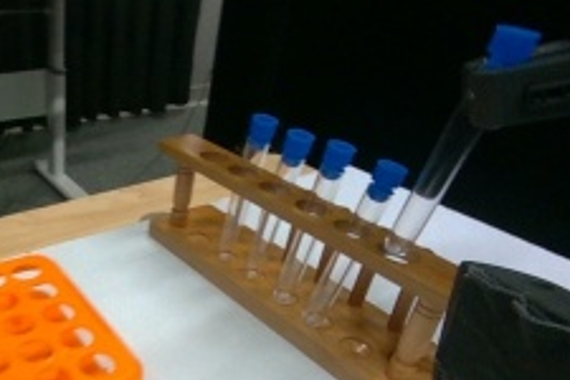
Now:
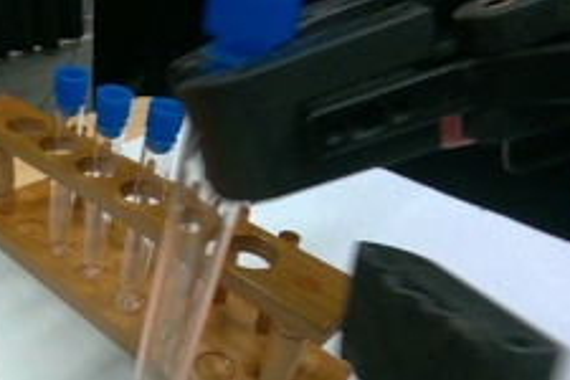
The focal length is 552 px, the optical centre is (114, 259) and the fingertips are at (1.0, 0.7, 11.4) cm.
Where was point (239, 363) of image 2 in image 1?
[375, 347]
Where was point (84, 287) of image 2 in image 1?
[246, 283]
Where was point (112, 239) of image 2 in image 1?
[269, 253]
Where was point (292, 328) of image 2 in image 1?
[432, 306]
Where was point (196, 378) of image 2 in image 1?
[340, 353]
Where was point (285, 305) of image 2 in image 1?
[428, 286]
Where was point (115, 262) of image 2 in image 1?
[271, 269]
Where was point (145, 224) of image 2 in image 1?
[318, 229]
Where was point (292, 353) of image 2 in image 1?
[428, 330]
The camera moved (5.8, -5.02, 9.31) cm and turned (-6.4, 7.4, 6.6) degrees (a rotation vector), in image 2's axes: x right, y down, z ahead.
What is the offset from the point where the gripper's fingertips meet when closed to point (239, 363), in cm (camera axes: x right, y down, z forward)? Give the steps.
In image 1: (375, 347)
Lens distortion: small
Without the rotation = (375, 347) rotated by (6.4, -7.4, -6.6) degrees = (295, 257)
Disparity in y = 257 - 363 = -106 px
Pixels from centre = 257 - 259 = -2 px
Depth = (focal length * move down - pixels from centre * move ahead) / disparity = (552 * (-5.02) - (-2) * 9.31) / (-106) = (-2771.04 - (-18.62)) / (-106) = -2752.42 / (-106) = 26.0 cm
Right of the camera = (x - centre x) * depth / focal length = (239 - 114) * 26.0 / 552 = 5.9 cm
Down from the camera = (y - centre y) * depth / focal length = (363 - 259) * 26.0 / 552 = 4.9 cm
Offset = (right, down, depth) - fingertips = (5.9, 4.9, 26.0) - (1.0, 0.7, 11.4) = (4.9, 4.2, 14.6) cm
Between the fingers? no
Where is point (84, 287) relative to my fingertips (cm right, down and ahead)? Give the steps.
In image 1: (246, 283)
Lens distortion: small
Without the rotation = (246, 283) rotated by (6.4, -7.4, -6.6) degrees = (171, 210)
Disparity in x = 171 - 84 = 87 px
Pixels from centre = 171 - 114 = 57 px
Depth = (focal length * move right - pixels from centre * move ahead) / disparity = (552 * 5.8 - 57 * 9.31) / 87 = (3201.6 - 530.67) / 87 = 2670.93 / 87 = 30.7 cm
Right of the camera = (x - centre x) * depth / focal length = (84 - 114) * 30.7 / 552 = -1.7 cm
Down from the camera = (y - centre y) * depth / focal length = (287 - 259) * 30.7 / 552 = 1.6 cm
Offset = (right, down, depth) - fingertips = (-1.7, 1.6, 30.7) - (1.0, 0.7, 11.4) = (-2.7, 0.9, 19.3) cm
Between the fingers? no
